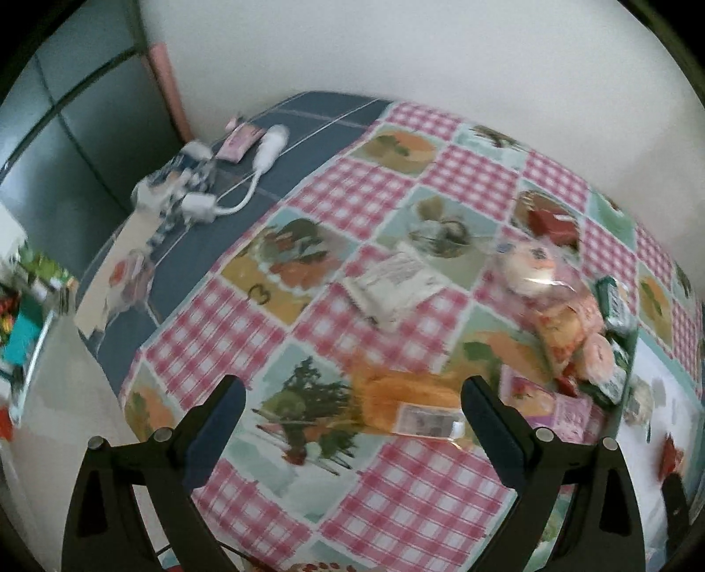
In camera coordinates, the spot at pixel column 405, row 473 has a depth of 180 mm.
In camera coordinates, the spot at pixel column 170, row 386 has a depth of 219 mm.
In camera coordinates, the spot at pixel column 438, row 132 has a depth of 367 mm.
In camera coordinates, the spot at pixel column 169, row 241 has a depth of 315 mm.
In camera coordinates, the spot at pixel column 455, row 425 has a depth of 165 mm.
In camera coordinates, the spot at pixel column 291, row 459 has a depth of 189 mm.
